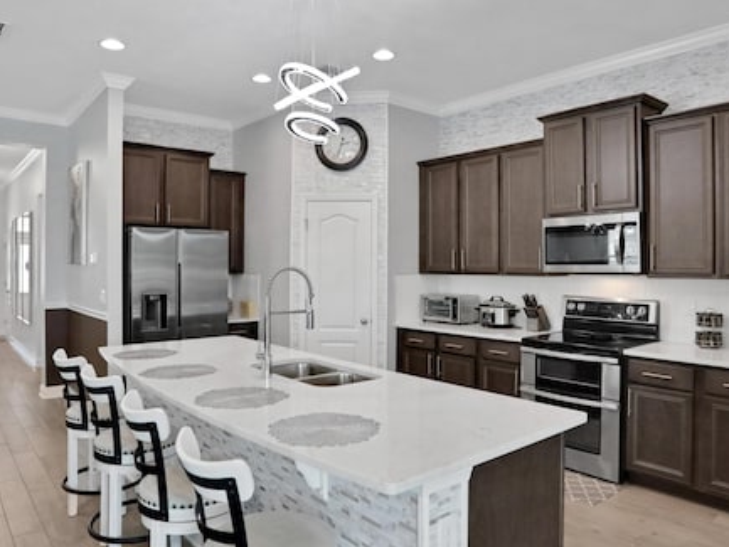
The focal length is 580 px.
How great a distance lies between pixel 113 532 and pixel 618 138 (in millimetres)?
3776

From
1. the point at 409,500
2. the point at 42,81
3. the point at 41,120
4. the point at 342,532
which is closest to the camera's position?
the point at 409,500

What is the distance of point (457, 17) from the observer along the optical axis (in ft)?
11.7

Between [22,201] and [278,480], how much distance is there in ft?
27.7

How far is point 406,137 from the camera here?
17.7 ft

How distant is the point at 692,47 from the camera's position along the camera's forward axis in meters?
3.83

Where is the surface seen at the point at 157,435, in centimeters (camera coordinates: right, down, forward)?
(-74, 58, 211)

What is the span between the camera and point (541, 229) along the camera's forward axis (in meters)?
4.53

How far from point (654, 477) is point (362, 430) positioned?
256cm

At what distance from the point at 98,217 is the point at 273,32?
239cm

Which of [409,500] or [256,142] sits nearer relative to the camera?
[409,500]

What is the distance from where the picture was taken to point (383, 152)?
17.1ft

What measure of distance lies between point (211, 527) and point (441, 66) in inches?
148

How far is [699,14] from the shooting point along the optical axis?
344 cm

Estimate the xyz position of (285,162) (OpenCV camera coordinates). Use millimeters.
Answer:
(-754, -1064, 5506)

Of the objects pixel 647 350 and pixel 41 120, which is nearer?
pixel 647 350

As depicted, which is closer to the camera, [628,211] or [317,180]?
[628,211]

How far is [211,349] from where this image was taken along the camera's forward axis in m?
3.68

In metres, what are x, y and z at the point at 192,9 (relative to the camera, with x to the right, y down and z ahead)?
(-1.04, -1.60, 3.49)

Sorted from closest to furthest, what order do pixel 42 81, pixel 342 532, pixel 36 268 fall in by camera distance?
1. pixel 342 532
2. pixel 42 81
3. pixel 36 268

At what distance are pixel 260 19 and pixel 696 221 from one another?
120 inches

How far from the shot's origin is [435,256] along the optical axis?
540 centimetres

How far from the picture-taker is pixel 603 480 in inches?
149
